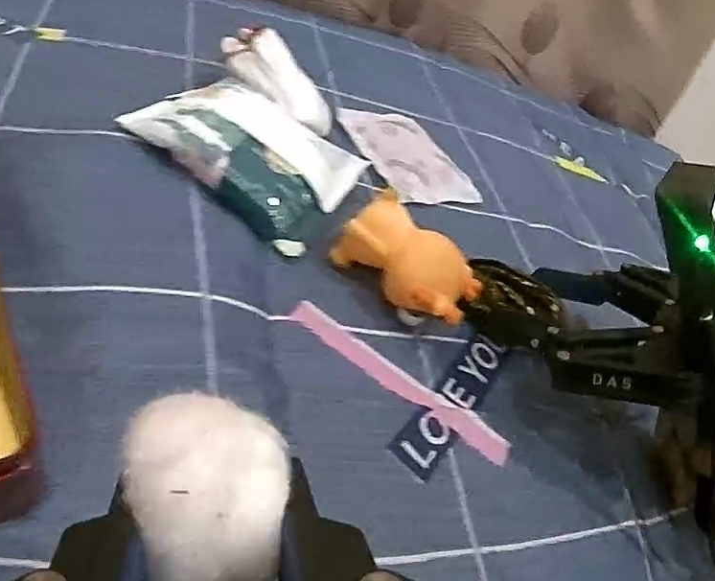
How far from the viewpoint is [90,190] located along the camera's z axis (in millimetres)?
290

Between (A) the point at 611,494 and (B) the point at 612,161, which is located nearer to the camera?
(A) the point at 611,494

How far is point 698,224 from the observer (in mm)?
236

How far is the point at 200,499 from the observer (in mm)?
98

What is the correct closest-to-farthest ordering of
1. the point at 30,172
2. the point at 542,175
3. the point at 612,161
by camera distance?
the point at 30,172
the point at 542,175
the point at 612,161

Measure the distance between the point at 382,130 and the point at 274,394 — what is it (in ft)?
0.83

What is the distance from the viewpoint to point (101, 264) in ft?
0.85

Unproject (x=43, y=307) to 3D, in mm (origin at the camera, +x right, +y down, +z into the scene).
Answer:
(-137, 7, 232)

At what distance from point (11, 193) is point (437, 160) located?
0.30m

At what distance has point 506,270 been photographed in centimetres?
36.4

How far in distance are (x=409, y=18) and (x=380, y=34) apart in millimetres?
39

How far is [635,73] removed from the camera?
0.71 meters

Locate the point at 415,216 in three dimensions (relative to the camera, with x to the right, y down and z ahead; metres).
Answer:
(0.041, -0.050, 0.402)

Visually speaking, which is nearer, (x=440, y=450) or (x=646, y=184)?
(x=440, y=450)

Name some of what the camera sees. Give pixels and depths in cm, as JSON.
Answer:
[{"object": "scrunchie", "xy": [514, 298], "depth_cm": 35.3}, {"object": "white fluffy ball", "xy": [207, 498], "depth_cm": 9.9}]

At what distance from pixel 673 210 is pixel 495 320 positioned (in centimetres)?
12.8

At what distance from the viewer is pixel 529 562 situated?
0.847 ft

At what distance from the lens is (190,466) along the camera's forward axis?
101 millimetres
